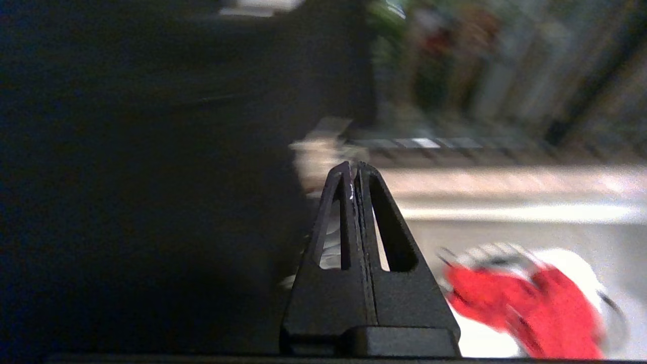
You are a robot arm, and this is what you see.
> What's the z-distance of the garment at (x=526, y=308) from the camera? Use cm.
80.1 cm
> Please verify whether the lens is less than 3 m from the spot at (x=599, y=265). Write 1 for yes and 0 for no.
1
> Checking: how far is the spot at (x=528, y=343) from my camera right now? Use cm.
76.6 cm
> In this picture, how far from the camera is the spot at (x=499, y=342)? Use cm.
80.1 cm
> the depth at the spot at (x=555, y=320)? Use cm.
75.2 cm
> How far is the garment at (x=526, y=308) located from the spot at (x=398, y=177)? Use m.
0.534 m
